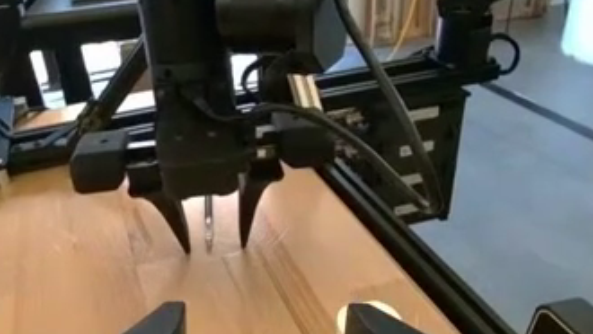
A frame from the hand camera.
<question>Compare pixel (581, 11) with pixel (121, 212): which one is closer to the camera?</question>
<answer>pixel (121, 212)</answer>
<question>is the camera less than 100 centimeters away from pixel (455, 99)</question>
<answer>yes</answer>
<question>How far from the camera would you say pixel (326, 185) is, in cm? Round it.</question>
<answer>55</answer>
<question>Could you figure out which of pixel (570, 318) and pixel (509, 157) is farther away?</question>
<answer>pixel (509, 157)</answer>
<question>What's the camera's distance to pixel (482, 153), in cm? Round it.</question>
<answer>242</answer>
